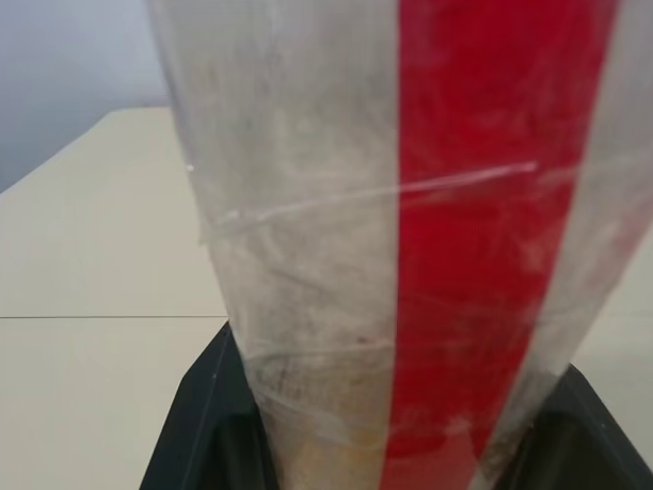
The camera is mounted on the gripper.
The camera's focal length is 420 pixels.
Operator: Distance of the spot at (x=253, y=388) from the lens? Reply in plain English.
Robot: From where the picture was taken, the spot at (x=253, y=388) is about 0.067 metres away.
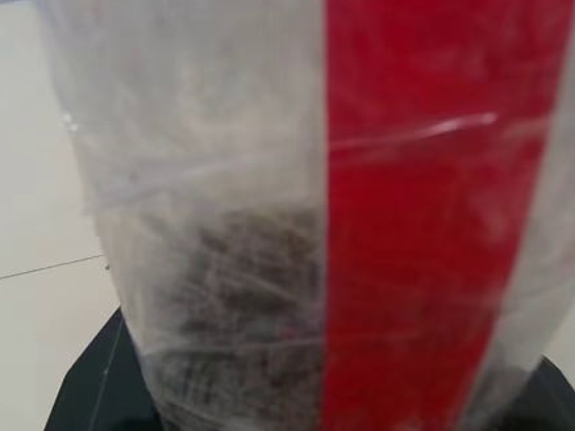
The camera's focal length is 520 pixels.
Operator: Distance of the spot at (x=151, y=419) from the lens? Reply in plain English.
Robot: From where the picture was taken, the spot at (x=151, y=419) is about 0.061 metres away.
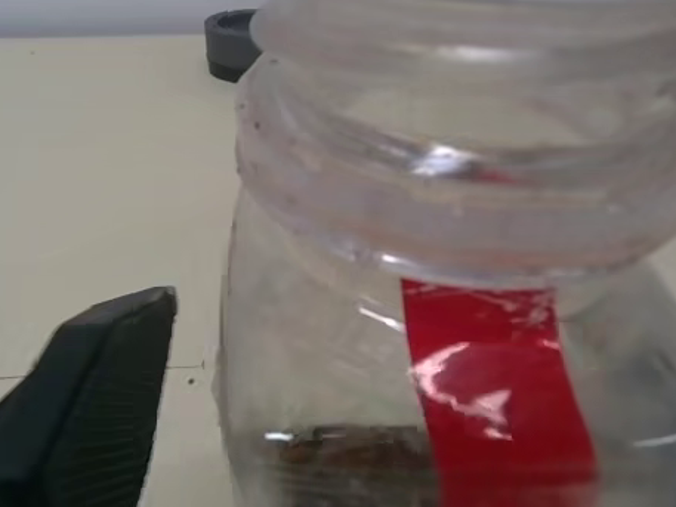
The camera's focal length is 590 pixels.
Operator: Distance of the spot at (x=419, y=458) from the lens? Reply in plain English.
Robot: From where the picture was taken, the spot at (x=419, y=458) is about 0.062 metres away.
